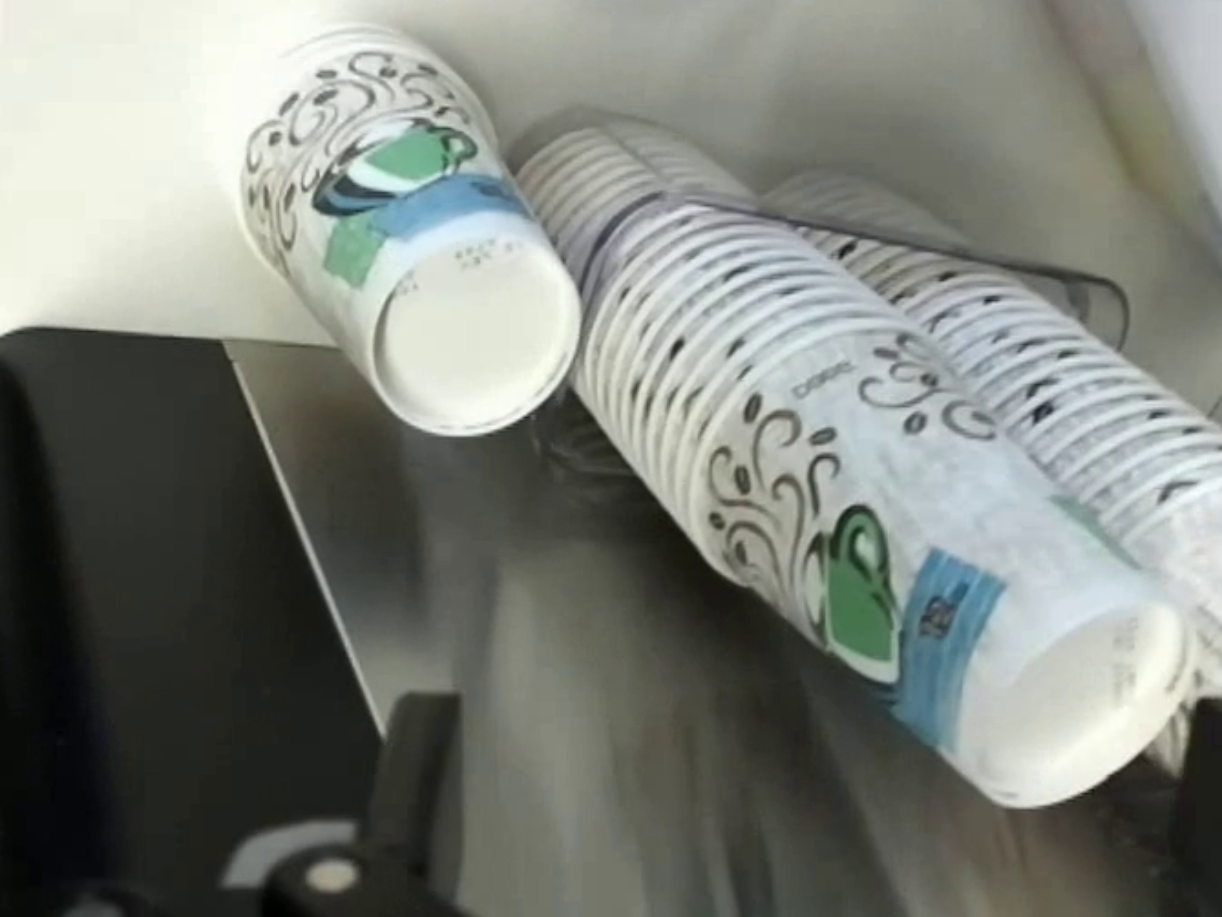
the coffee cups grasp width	2.7 in
